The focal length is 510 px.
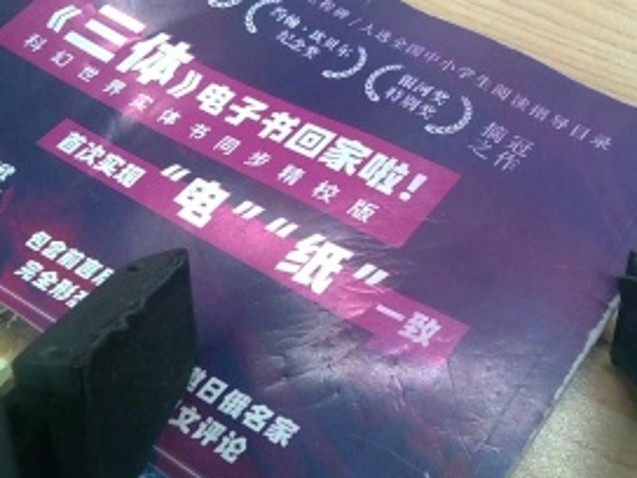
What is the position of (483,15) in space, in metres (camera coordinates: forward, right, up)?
(0.151, 0.050, 0.068)

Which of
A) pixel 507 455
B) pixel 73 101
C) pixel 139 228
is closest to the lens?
pixel 507 455

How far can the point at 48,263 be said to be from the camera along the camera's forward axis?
11.6cm

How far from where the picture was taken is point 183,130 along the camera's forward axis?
0.428 ft

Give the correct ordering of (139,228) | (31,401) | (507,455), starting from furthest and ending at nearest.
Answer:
(139,228)
(507,455)
(31,401)

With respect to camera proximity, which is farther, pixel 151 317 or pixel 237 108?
pixel 237 108

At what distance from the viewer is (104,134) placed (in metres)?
0.133

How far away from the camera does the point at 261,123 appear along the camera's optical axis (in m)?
0.128

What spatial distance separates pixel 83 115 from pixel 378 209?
82mm

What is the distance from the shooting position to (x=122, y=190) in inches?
4.87

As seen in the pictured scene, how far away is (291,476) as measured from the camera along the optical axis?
0.285ft

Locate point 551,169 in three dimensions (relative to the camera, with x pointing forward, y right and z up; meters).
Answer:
(0.109, 0.052, 0.015)

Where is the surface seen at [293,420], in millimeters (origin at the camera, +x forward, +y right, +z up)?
(91, -4, -33)

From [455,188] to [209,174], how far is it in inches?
2.25

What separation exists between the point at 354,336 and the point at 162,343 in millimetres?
37

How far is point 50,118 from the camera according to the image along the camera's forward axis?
138mm

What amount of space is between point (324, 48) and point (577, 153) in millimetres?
71

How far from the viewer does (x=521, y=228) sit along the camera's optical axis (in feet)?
0.339

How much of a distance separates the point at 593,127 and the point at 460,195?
0.037m

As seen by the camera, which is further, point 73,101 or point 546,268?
point 73,101

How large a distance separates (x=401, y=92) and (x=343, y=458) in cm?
8.6

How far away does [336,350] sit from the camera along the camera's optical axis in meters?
0.097

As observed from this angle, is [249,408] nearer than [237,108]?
Yes
